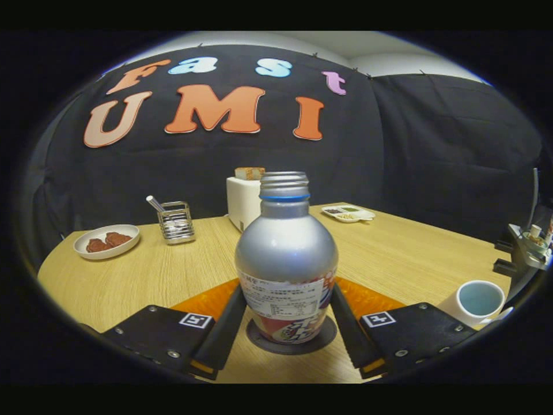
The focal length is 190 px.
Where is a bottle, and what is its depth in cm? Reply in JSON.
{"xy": [286, 255], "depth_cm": 9.1}
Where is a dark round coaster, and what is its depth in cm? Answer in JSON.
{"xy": [284, 349], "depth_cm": 12.0}
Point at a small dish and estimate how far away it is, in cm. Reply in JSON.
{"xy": [128, 229], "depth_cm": 33.1}
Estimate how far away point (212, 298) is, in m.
0.105
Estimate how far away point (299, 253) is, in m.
0.091
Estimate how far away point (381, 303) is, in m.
0.087
